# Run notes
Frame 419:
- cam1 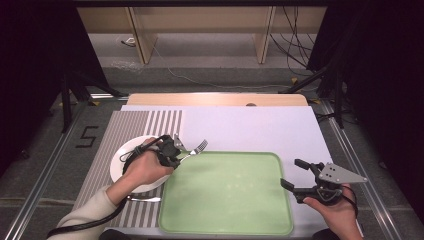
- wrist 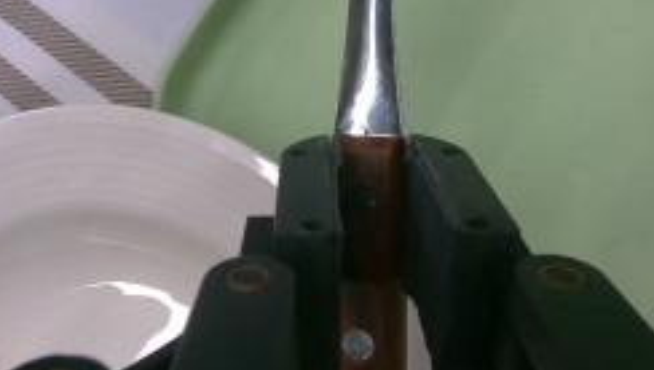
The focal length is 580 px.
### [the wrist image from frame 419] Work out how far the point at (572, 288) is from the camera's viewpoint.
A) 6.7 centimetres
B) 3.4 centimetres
A)

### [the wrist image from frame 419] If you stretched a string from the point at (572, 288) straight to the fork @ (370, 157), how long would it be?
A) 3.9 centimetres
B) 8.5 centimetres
A)

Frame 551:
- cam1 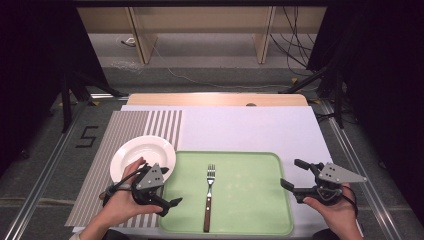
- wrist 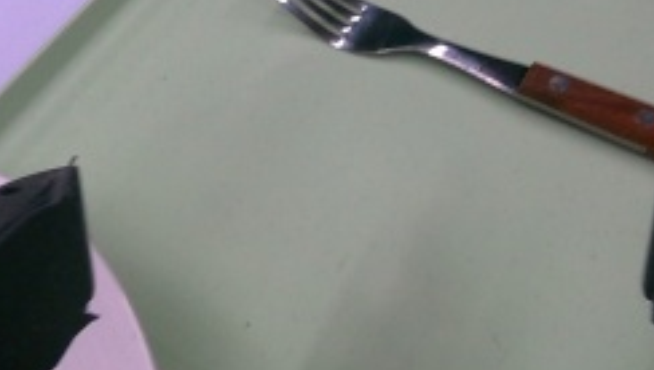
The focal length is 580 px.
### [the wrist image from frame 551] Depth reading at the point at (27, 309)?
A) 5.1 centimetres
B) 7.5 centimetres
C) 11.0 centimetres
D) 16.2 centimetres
B)

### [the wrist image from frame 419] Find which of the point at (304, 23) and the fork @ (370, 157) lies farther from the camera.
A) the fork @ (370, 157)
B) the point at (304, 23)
B)

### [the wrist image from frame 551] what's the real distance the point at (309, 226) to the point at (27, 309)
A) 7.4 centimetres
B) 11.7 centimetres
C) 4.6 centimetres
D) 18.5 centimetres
B)

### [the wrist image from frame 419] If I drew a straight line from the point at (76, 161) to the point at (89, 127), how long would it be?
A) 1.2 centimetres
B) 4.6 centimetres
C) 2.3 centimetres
A)

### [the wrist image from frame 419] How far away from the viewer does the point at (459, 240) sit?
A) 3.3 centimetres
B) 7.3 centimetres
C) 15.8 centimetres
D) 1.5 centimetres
B)

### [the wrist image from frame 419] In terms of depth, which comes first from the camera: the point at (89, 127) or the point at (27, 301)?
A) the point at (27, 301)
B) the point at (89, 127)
B)

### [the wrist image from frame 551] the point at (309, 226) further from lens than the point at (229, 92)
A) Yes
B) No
B)

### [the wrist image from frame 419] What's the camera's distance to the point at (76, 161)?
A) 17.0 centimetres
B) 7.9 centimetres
A)

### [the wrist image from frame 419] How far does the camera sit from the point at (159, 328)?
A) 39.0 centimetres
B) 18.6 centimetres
B)

